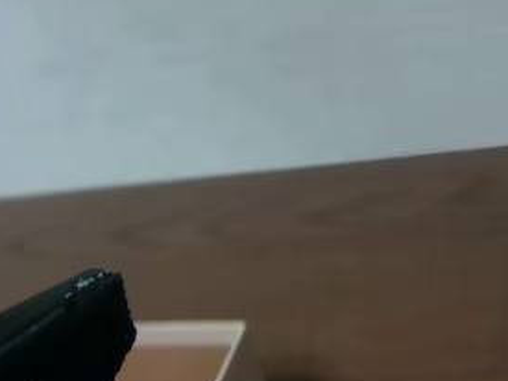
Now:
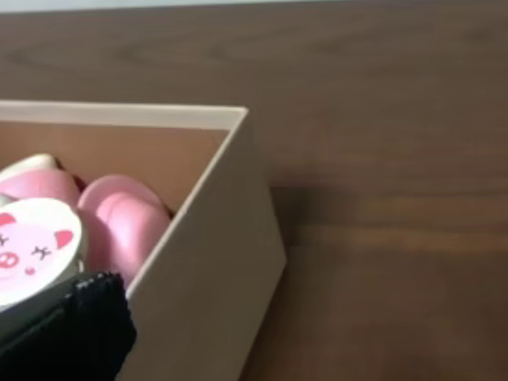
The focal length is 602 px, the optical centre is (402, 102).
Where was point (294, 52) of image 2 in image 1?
[288, 225]
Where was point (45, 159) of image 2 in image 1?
out of view
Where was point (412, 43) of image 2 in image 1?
[401, 207]
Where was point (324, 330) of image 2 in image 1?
out of view
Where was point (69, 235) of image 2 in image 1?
out of view
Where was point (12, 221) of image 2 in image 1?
out of view
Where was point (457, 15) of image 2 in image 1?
[441, 174]
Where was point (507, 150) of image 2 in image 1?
[499, 321]
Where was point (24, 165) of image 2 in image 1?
out of view
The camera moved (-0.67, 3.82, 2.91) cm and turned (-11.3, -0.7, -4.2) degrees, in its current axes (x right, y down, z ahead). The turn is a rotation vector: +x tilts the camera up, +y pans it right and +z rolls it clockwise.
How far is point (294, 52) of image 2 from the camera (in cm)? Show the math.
Match in image 1: (288, 225)
Lens distortion: small
Corrected for the turn = (288, 225) rotated by (11.3, 0.7, 4.2) degrees = (293, 96)
Shift in y = 96 − 52 = 44 px
Pixels from centre = 96 − 102 = -6 px
Depth = (focal length × move down − pixels from centre × move ahead) / shift = (602 × 3.82 − (-6) × 2.91) / 44 = (2299.64 − (-17.46)) / 44 = 2317.1 / 44 = 52.7 cm
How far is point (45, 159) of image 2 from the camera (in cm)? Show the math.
Match in image 1: out of view, so can't triangulate
Depth by eye ≈ 29.9 cm
